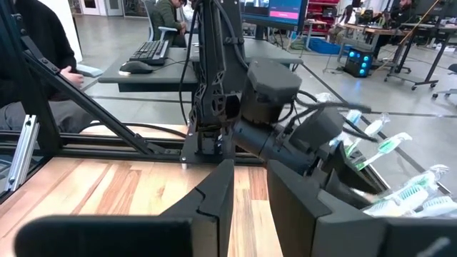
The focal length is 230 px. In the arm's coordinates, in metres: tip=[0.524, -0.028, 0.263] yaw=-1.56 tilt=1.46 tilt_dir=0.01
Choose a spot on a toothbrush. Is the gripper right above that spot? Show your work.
Toothbrush: at (390, 143)
Spot straight below the gripper: below the image
Offset right in the image ≈ 0.250 m
Offset up in the image ≈ 0.224 m
Image right, in the arm's axes = (cos(yaw), sin(yaw)) = (cos(-1.56), sin(-1.56)) = (0.011, -1.000)
Image up, in the arm's axes = (-sin(yaw), cos(yaw)) = (1.000, 0.011)
Move = offset right · image right + offset up · image up = 0.250 · (0.011, -1.000) + 0.224 · (1.000, 0.011) = (0.227, -0.248) m
New position = tip + move = (0.524, -0.028) + (0.227, -0.248) = (0.751, -0.276) m
Distance to move = √(0.227² + (-0.248)²) = 0.336 m
Lined up (within 0.02 m)? 0.336 ≥ 0.02, so no
